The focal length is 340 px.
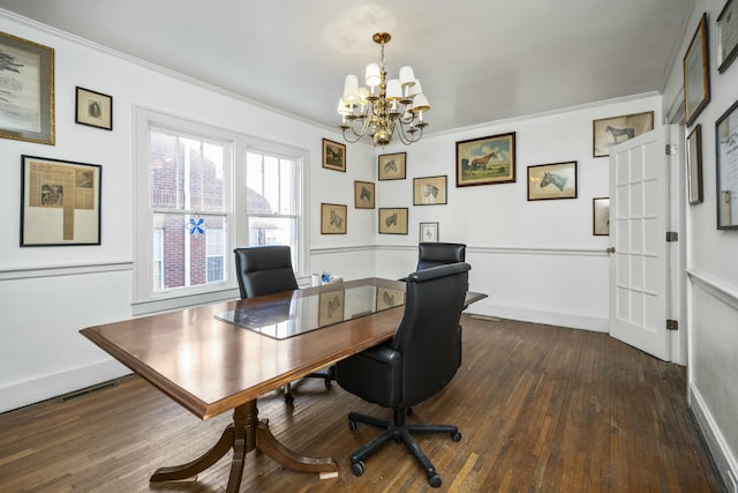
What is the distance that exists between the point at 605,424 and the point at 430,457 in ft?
3.72

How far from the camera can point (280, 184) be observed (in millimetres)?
4074

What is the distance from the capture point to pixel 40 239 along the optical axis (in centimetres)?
234

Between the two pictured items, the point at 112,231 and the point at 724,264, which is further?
the point at 112,231

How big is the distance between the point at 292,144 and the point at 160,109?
145 cm

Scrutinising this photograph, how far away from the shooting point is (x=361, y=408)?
225 cm

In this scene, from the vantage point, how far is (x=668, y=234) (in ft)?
9.64

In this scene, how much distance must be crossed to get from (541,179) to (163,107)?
4079 mm

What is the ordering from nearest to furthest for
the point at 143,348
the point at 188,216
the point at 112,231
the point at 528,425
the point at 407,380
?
the point at 143,348 < the point at 407,380 < the point at 528,425 < the point at 112,231 < the point at 188,216

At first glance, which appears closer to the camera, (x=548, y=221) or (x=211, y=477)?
(x=211, y=477)

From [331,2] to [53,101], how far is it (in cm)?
206

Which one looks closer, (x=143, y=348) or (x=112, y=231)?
(x=143, y=348)

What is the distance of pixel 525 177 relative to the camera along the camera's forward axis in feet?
13.9

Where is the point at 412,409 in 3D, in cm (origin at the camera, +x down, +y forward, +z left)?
(106, 222, -28)

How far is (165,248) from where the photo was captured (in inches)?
120

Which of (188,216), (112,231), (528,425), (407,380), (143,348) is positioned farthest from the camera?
(188,216)

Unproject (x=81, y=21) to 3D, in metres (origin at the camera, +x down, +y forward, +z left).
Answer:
(-1.50, 2.26, 1.92)

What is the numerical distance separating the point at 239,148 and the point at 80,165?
1.36 meters

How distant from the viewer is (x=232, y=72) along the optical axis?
2971 millimetres

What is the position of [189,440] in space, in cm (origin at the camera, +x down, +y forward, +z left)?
(109, 191, 101)

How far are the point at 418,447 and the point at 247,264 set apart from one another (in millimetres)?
1635

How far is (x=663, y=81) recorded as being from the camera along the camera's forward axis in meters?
3.16

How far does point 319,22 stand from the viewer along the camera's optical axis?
2252 mm
